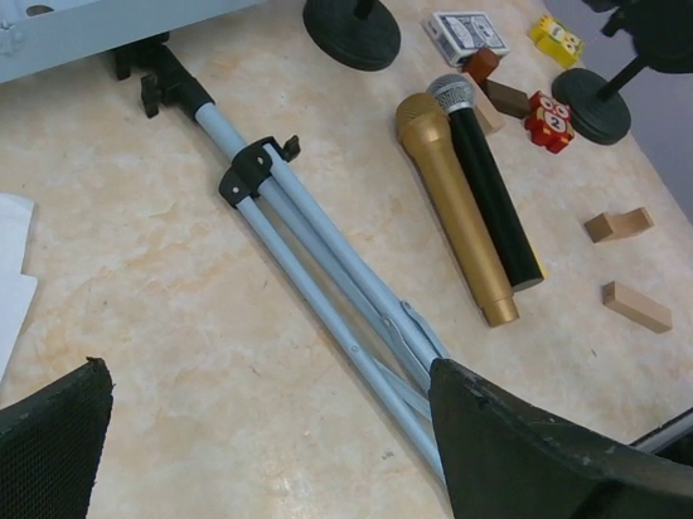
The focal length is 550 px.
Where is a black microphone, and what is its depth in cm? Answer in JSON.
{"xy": [452, 91], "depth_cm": 53.7}
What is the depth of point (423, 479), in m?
0.405
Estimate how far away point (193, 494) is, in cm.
34.6
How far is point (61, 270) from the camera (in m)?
0.374
